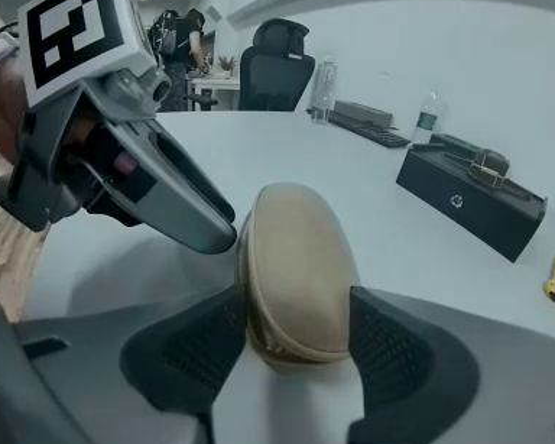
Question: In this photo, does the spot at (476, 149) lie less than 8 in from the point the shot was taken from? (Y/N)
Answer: N

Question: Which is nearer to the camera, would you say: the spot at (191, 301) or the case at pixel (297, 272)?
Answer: the spot at (191, 301)

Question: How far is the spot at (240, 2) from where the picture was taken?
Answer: roughly 57.8 in

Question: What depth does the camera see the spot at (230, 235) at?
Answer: roughly 5.5 in

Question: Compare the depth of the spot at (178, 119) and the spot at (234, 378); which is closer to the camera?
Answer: the spot at (234, 378)

